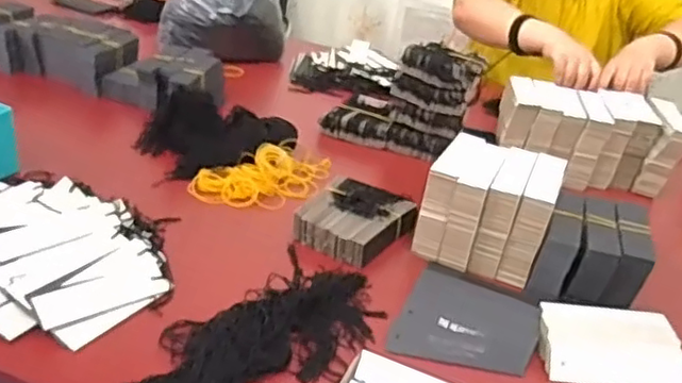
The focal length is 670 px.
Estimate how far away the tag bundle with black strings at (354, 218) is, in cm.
79.9
